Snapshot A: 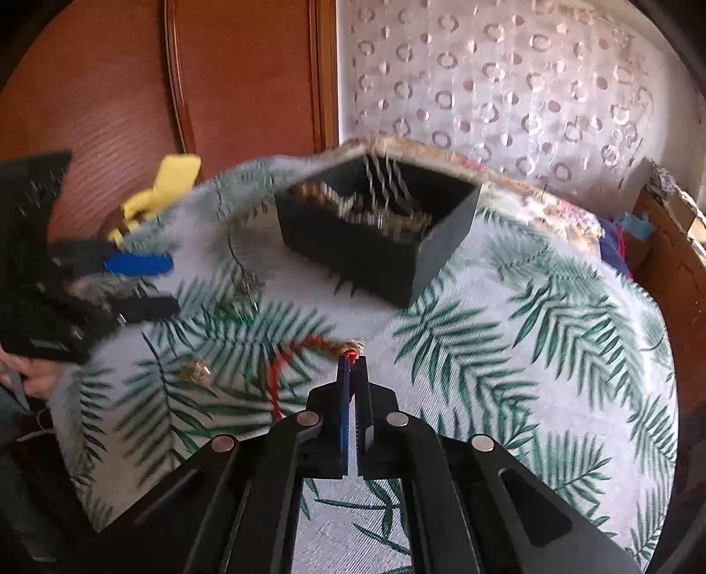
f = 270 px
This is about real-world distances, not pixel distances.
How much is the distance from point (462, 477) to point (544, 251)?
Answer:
0.260 metres
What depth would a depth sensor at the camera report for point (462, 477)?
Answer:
0.062 metres
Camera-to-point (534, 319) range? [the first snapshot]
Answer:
0.174 metres
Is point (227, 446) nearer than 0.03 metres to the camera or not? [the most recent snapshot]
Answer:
no
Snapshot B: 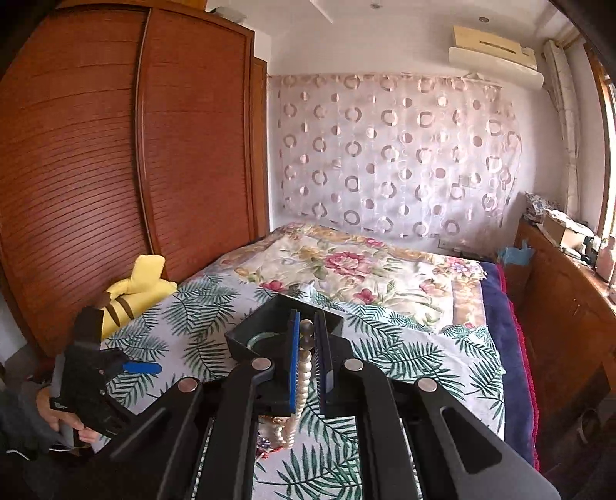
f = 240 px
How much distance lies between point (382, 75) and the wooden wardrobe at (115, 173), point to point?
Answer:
2.030 metres
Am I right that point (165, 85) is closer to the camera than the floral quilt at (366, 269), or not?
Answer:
yes
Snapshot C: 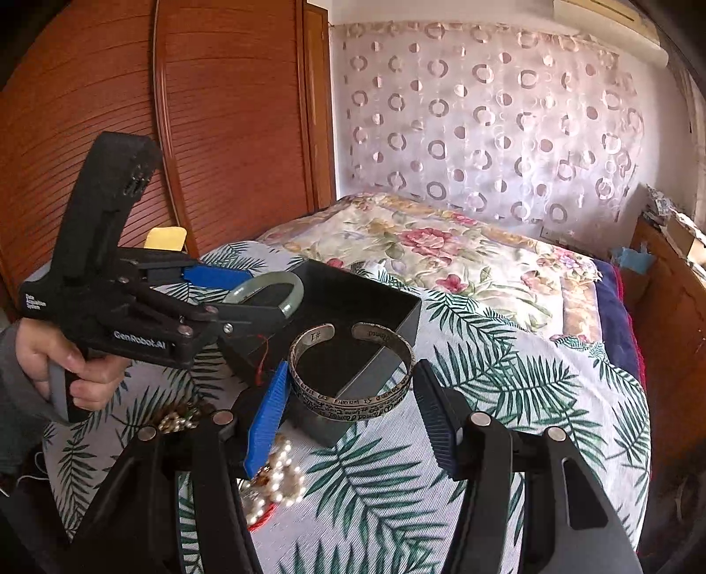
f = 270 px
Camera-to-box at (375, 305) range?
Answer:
0.237 metres
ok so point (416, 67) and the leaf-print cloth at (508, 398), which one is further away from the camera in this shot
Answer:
point (416, 67)
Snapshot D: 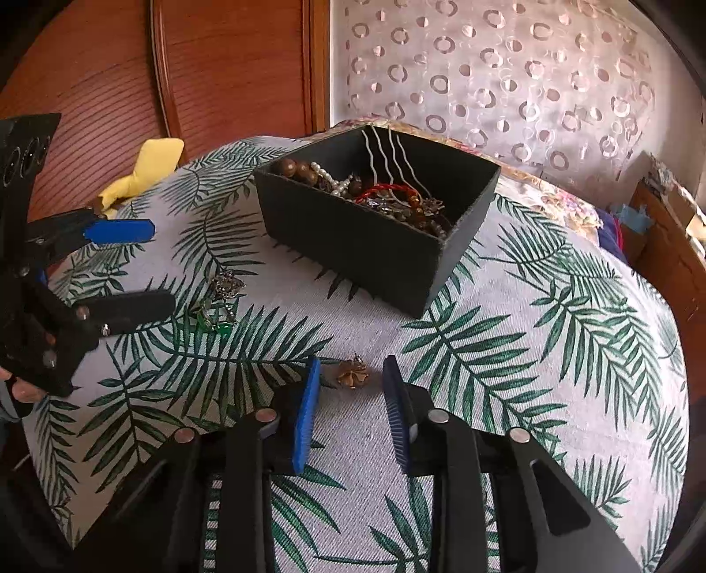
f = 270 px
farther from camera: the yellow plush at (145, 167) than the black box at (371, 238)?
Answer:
yes
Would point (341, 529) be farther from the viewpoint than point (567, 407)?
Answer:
no
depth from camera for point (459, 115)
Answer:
1.476 metres
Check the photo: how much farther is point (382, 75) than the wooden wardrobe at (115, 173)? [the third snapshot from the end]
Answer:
0.836 metres
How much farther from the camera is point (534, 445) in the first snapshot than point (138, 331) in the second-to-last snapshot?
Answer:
0.022 metres
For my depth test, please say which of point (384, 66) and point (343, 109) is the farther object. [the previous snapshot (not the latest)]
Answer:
point (343, 109)
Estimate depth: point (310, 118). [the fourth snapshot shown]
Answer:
1.108 metres
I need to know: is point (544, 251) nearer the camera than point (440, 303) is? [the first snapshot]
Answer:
no
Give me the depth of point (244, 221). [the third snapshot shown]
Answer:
1.046 metres
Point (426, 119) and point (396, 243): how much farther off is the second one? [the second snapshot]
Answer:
0.568 metres
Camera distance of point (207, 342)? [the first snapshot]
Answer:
0.169 metres
